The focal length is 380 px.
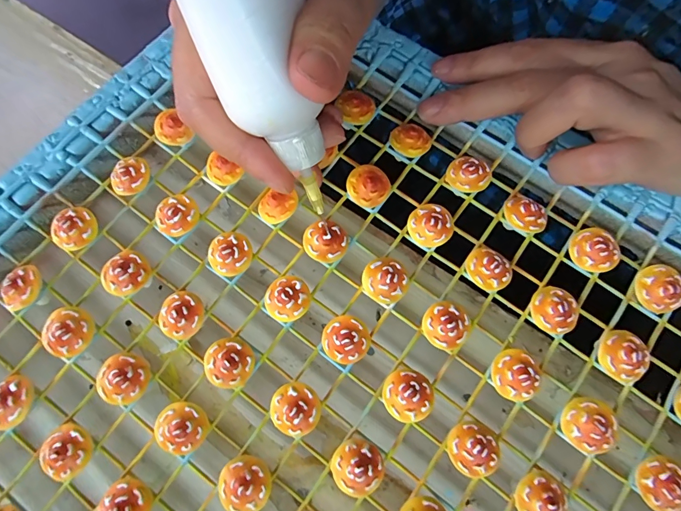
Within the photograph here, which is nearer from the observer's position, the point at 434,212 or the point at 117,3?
the point at 434,212

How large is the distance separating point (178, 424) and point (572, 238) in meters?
0.184

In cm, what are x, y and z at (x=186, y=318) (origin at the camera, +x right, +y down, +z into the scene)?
(-6.4, 2.6, 15.8)

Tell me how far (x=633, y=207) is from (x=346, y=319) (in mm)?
142

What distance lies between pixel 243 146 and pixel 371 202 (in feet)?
0.222

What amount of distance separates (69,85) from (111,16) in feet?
4.808

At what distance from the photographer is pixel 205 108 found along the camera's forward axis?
126 millimetres

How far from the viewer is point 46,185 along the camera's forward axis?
17.8 cm

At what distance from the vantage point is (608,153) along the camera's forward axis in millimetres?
151

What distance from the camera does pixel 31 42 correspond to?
25.1 cm

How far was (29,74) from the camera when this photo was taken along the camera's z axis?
24.6 cm

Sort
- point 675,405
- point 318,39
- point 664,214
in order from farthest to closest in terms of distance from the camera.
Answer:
point 664,214 → point 675,405 → point 318,39

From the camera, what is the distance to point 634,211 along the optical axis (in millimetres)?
178

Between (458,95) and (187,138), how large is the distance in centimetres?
13.2

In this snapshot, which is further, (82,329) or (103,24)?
(103,24)

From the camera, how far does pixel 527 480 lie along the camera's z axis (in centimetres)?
14.4

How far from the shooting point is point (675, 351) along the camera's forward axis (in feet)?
0.538

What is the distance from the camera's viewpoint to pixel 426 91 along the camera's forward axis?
0.650 ft

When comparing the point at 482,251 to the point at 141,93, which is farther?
the point at 141,93

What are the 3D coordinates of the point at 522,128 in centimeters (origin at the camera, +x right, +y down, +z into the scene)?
(7.9, -5.5, 16.8)

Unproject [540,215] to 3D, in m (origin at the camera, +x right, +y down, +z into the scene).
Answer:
(0.088, -0.018, 0.171)

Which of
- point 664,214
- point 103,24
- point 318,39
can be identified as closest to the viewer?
point 318,39

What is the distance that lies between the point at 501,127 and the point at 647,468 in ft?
0.511
